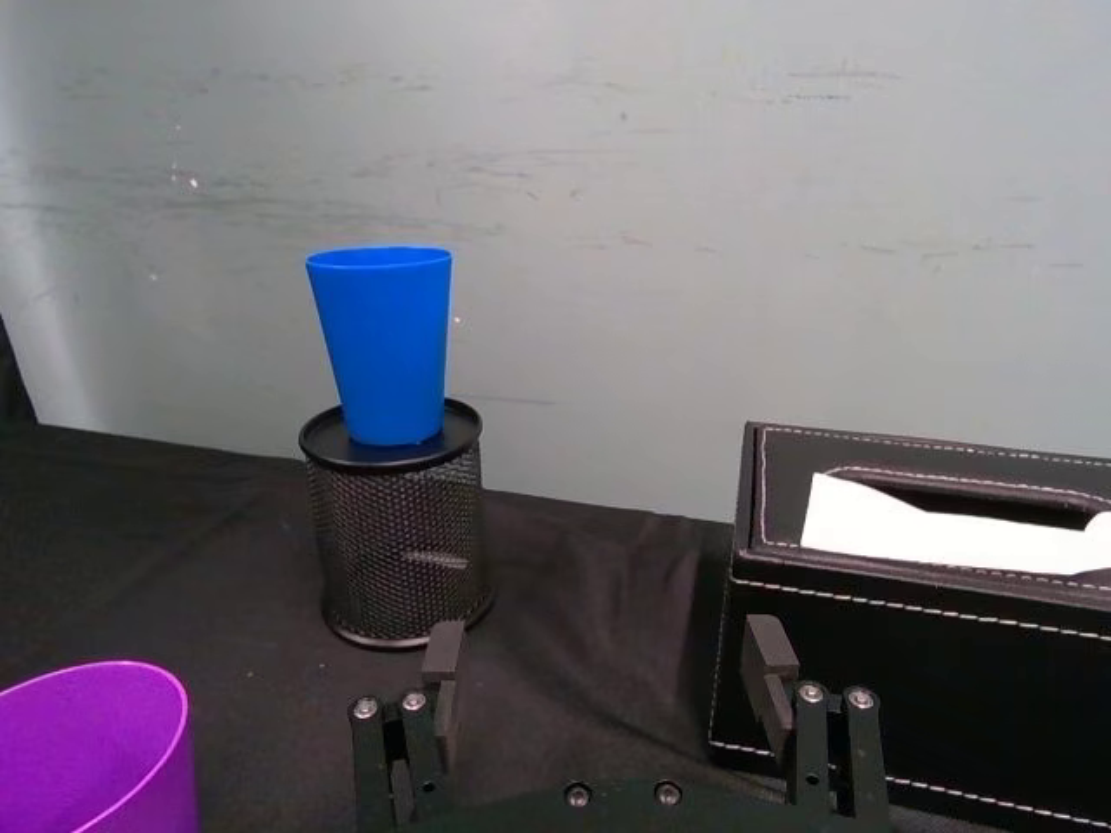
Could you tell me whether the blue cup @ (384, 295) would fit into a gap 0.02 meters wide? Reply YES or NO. NO.
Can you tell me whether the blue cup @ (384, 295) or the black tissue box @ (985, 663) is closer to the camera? The black tissue box.
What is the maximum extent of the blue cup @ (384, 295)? Approximately 0.094 meters.
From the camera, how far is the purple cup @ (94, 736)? Approximately 0.191 meters.
